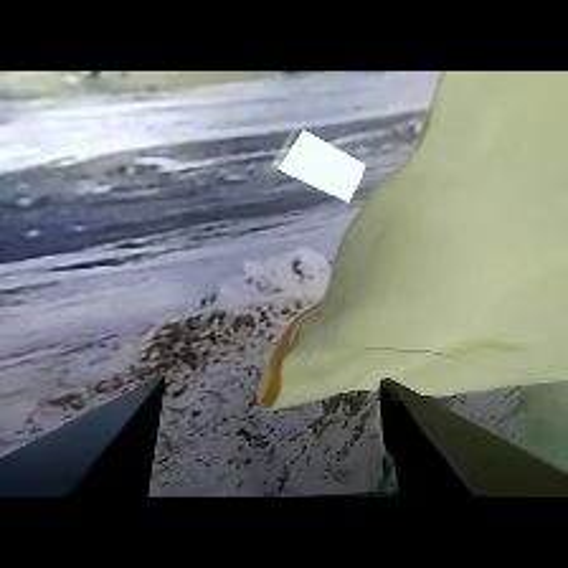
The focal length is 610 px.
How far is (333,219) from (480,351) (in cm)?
9.3

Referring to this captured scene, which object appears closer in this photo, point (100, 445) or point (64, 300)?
point (100, 445)

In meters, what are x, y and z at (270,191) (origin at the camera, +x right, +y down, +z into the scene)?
(0.002, -0.029, 0.173)

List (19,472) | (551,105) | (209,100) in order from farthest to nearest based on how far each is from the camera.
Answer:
(551,105)
(209,100)
(19,472)

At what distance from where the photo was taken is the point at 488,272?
8.91 inches

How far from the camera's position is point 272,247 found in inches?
7.28

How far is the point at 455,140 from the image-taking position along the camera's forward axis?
7.91 inches

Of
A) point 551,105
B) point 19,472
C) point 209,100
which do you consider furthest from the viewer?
point 551,105

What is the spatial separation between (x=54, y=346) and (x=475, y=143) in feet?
0.490

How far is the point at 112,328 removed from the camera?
17.3 cm

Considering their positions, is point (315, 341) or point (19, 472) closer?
point (19, 472)

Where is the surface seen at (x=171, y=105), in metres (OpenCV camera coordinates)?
(-0.022, -0.045, 0.146)

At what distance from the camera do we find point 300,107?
6.41 inches

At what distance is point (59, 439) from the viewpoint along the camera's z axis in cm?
11.4

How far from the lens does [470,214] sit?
0.701 ft

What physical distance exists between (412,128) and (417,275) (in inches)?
2.09

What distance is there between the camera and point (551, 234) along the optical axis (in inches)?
9.21

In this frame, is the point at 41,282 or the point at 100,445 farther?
the point at 41,282

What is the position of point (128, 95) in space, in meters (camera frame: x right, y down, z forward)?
(-0.031, -0.046, 0.140)

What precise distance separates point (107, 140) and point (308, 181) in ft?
0.200

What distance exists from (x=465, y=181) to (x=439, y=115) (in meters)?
0.029

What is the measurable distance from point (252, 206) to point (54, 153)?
5.6cm

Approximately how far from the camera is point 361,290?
0.695 ft
